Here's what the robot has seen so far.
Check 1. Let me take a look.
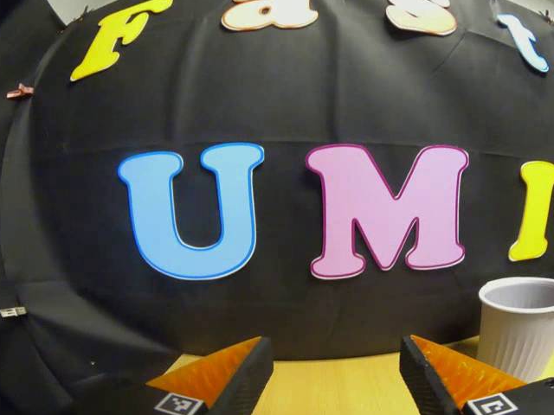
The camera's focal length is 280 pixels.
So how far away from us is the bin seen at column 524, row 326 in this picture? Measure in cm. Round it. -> 31 cm
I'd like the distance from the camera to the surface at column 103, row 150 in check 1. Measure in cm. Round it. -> 55 cm
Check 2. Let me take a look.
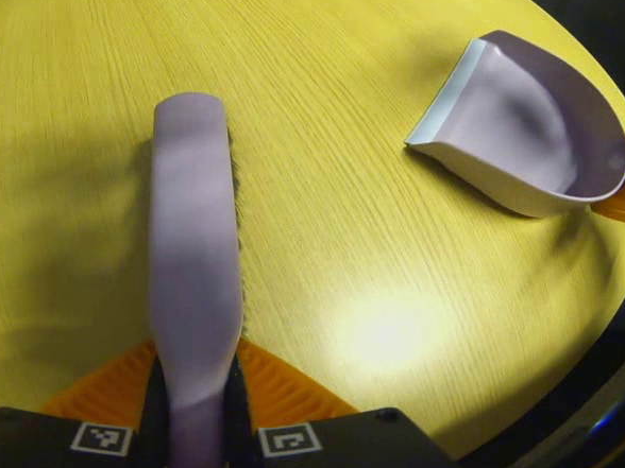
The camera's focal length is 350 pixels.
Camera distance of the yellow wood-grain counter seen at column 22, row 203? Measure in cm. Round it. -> 15 cm
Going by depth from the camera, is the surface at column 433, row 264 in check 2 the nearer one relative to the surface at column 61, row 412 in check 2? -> No
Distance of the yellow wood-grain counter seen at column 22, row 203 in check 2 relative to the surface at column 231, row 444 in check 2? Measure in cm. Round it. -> 19 cm
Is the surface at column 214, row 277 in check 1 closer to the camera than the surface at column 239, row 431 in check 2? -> No
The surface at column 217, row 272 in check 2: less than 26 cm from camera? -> Yes
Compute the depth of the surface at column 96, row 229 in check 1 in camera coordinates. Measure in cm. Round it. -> 58 cm
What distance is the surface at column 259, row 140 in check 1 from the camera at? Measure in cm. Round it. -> 52 cm
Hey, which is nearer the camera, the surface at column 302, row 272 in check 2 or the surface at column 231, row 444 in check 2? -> The surface at column 231, row 444 in check 2
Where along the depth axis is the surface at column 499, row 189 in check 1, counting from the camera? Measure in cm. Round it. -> 47 cm
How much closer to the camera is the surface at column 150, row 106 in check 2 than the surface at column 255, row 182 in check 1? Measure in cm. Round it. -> 35 cm
